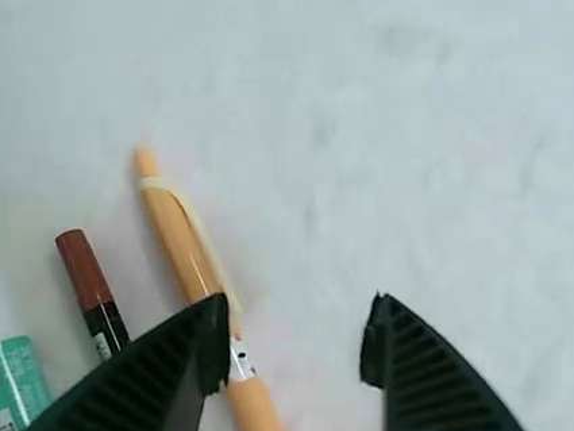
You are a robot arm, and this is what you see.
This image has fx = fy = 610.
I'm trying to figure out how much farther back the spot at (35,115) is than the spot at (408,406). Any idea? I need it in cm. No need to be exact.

11 cm

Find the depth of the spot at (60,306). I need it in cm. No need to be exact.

19 cm

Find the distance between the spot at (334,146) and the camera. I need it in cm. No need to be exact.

21 cm

